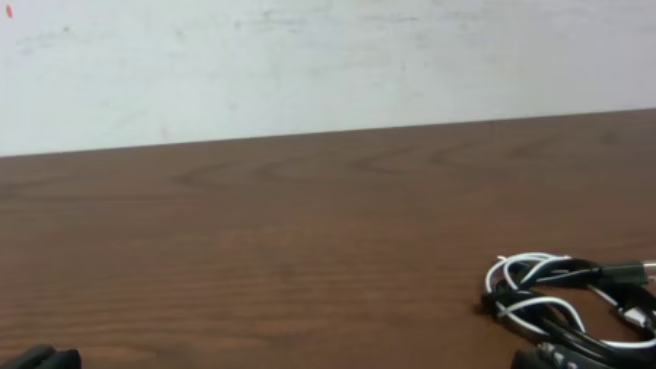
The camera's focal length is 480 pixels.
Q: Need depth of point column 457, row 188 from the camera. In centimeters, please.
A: around 50.7 centimeters
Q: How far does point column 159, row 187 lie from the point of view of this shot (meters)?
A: around 0.499 meters
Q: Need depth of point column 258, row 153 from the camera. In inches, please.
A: around 22.6 inches
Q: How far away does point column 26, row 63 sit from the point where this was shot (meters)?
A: around 0.517 meters
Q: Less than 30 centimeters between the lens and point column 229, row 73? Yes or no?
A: no
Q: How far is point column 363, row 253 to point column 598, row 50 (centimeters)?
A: around 47.9 centimeters
